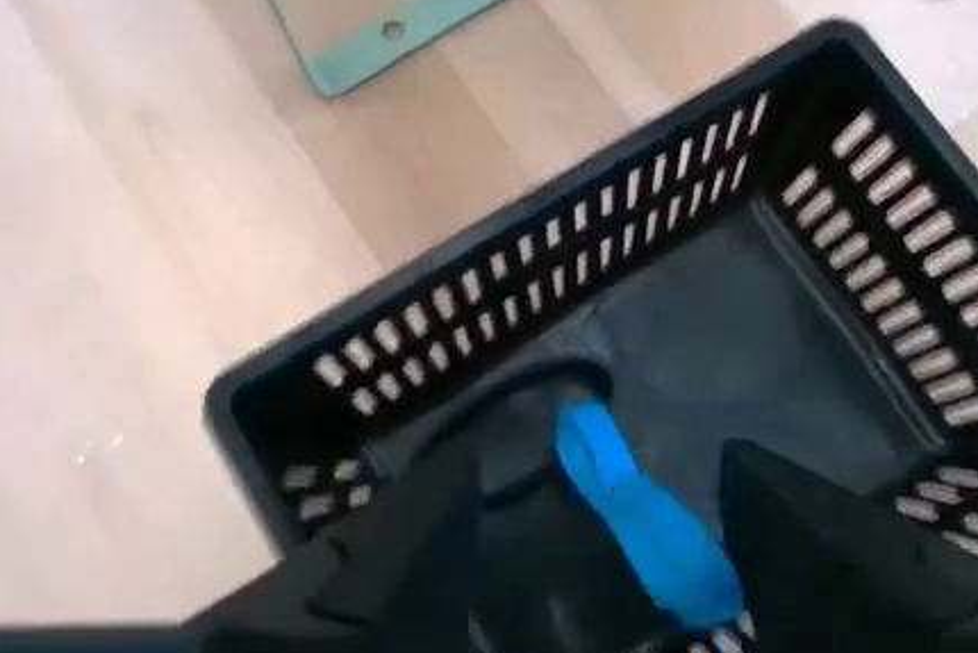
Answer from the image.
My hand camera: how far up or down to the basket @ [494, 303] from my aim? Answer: Up by 0.005 m
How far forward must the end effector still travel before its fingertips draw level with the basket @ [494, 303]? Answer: 0.066 m
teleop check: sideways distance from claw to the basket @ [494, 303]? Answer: Left by 0.021 m
